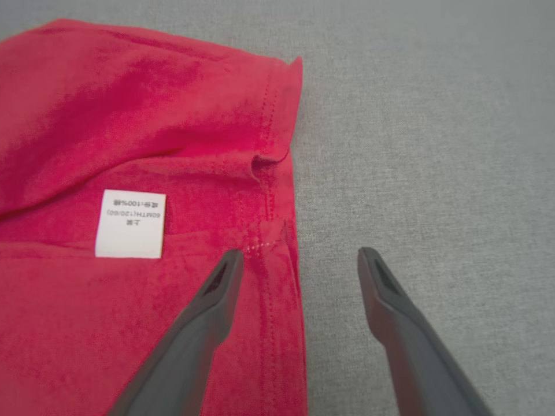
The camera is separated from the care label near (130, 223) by 13cm.
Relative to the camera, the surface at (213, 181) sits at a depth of 14cm.
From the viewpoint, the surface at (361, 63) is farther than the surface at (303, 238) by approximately 4cm.
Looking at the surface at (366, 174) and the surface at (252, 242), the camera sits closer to the surface at (252, 242).
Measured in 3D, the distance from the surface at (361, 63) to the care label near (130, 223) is 16cm.
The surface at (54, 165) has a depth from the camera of 14cm.
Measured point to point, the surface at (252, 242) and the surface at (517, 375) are 14cm apart.
